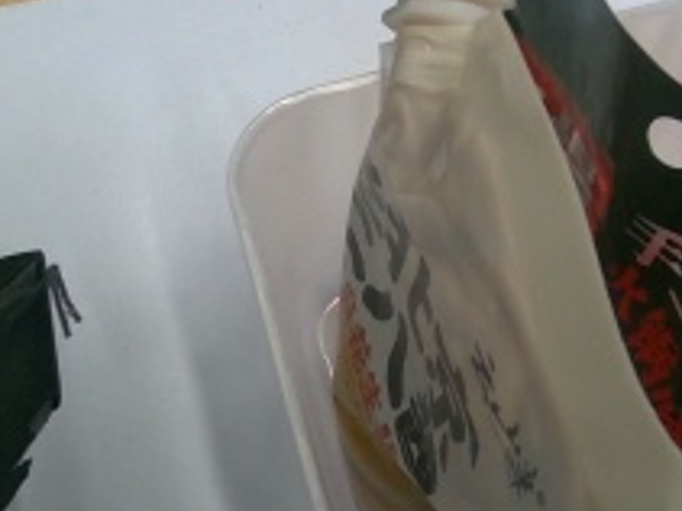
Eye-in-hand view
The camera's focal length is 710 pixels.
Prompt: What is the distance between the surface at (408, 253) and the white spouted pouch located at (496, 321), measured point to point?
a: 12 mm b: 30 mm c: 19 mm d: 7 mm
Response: b

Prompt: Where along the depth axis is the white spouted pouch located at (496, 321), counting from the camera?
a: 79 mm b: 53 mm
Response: a

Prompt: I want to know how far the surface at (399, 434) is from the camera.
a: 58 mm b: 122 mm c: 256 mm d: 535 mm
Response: b

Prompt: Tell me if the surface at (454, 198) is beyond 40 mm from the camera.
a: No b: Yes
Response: b

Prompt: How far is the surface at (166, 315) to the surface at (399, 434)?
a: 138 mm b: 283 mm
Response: a

